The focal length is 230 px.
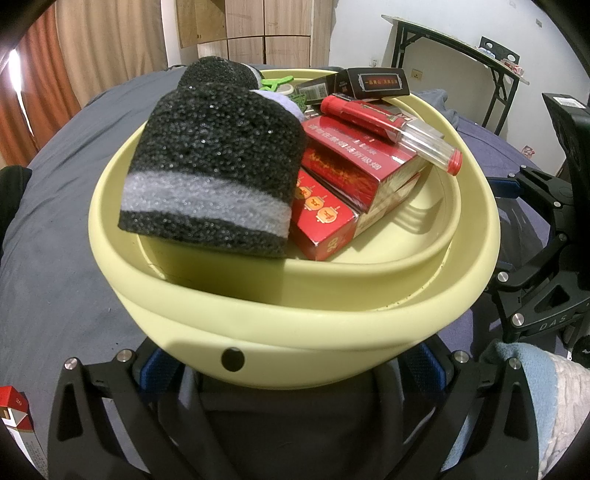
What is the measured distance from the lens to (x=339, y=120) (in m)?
0.098

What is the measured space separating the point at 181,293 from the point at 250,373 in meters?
0.028

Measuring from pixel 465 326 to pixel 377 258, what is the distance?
0.238ft

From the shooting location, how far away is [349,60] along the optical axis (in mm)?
1405

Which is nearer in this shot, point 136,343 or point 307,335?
point 307,335

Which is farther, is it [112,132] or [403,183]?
[112,132]

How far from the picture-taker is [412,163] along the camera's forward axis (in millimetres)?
89

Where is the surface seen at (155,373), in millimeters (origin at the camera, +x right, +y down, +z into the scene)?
(-48, 47, 58)

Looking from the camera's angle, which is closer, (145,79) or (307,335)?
(307,335)

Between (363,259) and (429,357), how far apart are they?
0.188 ft

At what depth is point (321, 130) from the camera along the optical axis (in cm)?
9.4

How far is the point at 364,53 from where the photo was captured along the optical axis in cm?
130.4

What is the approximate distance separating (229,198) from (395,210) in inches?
4.05

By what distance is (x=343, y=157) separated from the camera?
0.085 metres

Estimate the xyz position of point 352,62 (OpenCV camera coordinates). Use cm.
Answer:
(52.2, -150.9, 141.2)

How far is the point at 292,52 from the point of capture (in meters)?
1.204

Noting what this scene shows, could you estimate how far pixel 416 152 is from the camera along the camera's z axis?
85 millimetres

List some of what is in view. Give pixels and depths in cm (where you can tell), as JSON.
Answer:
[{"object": "folding table", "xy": [461, 48]}, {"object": "red lighter", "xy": [391, 126], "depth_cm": 8.1}, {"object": "pale yellow basin", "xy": [295, 318], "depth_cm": 4.9}, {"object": "dark box", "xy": [380, 83], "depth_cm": 10.0}]
